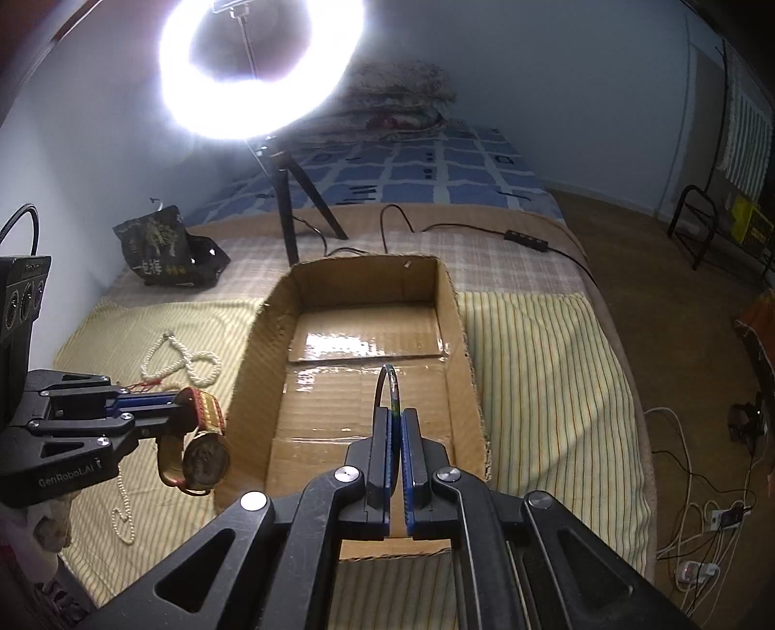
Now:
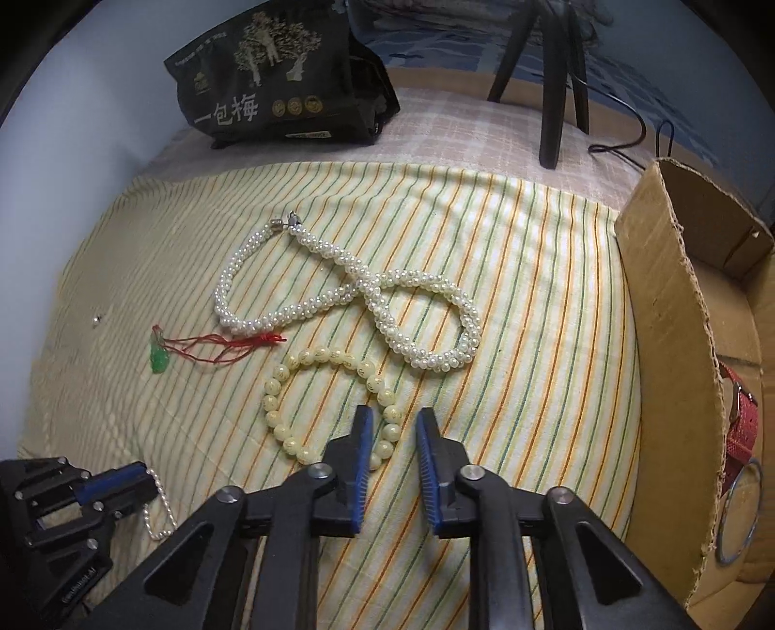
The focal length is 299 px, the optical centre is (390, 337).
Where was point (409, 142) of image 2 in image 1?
[227, 283]
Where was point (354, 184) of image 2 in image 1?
[196, 314]
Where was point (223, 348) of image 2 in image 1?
[143, 387]
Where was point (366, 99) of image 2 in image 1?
[203, 264]
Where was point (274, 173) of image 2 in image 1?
[168, 308]
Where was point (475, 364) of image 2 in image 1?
[216, 382]
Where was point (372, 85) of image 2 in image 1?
[207, 254]
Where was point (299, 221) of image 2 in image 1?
[173, 334]
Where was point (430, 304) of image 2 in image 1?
[207, 363]
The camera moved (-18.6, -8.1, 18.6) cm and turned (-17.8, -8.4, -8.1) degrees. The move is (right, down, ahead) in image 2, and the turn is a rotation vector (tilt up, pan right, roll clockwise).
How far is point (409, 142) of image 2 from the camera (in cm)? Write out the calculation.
Same point in image 1: (227, 283)
Lens distortion: too large to triangulate
Estimated depth ≈ 20.1 cm
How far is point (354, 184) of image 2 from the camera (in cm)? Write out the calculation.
Same point in image 1: (196, 314)
Lens distortion: too large to triangulate
Estimated depth ≈ 17.9 cm
